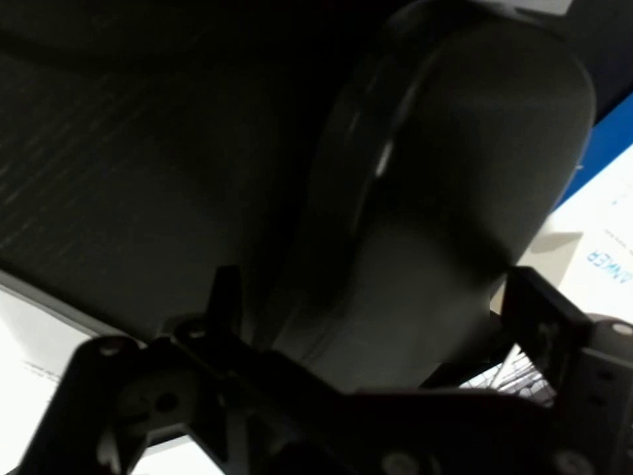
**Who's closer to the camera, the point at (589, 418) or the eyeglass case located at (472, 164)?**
the point at (589, 418)

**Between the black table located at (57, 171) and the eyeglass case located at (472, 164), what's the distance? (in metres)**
0.12 m

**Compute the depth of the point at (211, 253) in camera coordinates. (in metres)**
0.18 m

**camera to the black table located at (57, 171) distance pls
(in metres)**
0.14 m

